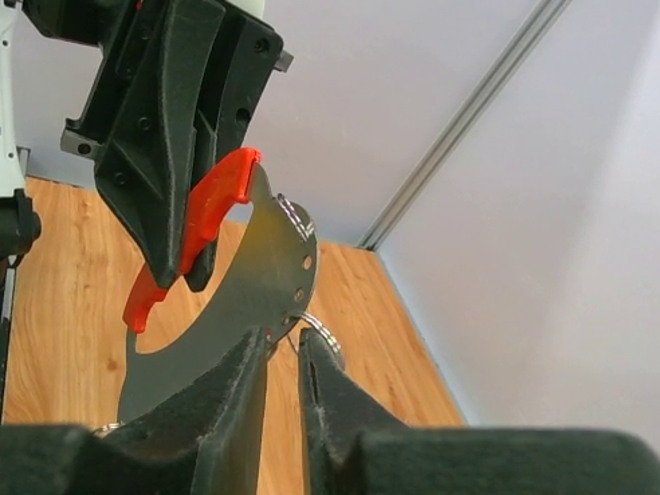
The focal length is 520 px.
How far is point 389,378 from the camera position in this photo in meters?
0.89

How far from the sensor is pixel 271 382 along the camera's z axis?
740 millimetres

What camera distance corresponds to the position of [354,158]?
41.72 inches

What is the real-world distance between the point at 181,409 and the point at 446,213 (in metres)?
1.02

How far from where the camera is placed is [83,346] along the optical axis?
0.62m

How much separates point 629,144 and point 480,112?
0.31 m

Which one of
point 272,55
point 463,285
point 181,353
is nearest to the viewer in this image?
point 181,353

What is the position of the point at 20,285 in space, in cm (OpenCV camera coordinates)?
(-39.3, 4.7, 64.0)

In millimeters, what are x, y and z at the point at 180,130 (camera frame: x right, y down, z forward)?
(-63, -49, 218)

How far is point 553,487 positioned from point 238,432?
0.06 m

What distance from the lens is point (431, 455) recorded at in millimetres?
32

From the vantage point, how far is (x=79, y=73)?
0.77m

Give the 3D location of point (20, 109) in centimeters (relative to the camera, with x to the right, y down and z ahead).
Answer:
(-47.1, -21.0, 77.6)

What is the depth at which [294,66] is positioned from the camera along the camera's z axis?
2.896 ft

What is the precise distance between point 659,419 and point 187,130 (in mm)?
742

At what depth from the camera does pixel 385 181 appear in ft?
3.70

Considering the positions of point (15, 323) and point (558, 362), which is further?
point (558, 362)

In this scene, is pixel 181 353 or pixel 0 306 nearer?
pixel 181 353

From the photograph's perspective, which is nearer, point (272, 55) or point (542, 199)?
point (272, 55)

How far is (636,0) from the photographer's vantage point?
83.3 cm

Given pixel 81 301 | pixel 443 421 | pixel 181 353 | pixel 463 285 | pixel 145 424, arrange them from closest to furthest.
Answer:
pixel 145 424, pixel 181 353, pixel 81 301, pixel 443 421, pixel 463 285

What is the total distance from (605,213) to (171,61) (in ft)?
2.50

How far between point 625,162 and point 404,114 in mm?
396
